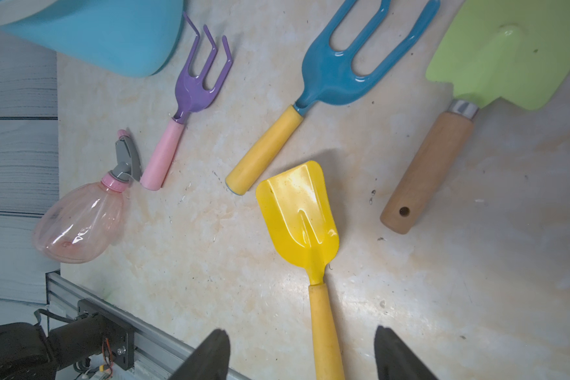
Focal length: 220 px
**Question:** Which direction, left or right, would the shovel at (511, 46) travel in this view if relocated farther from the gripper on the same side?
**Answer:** right

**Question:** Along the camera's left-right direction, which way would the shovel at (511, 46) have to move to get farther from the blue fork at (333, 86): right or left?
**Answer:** right

